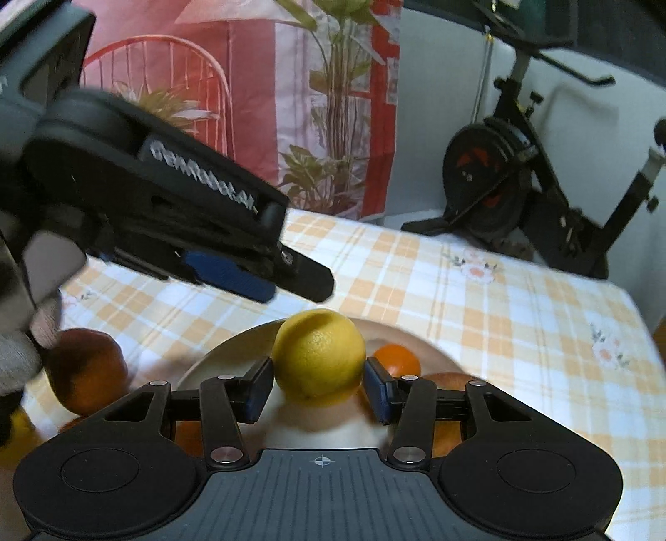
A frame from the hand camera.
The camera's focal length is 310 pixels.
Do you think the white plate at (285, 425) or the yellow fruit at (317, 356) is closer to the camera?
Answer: The yellow fruit is the nearer one.
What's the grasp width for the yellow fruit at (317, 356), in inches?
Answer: It measures about 1.6in.
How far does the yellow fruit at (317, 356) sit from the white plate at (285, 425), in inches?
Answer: Roughly 2.9in.
